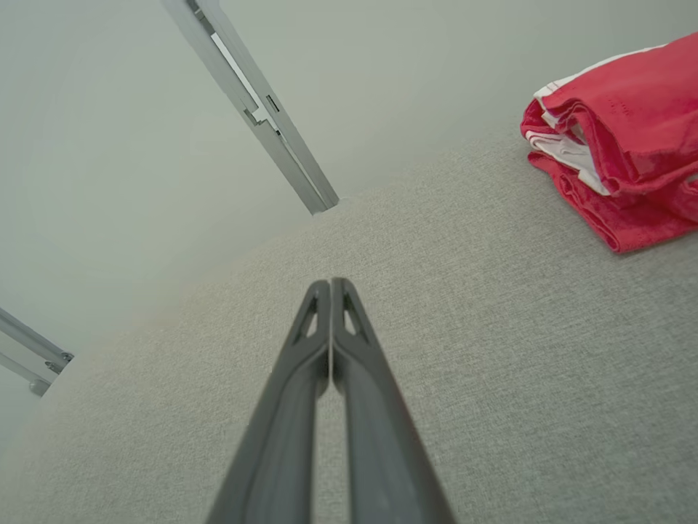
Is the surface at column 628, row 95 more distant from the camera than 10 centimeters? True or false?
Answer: true
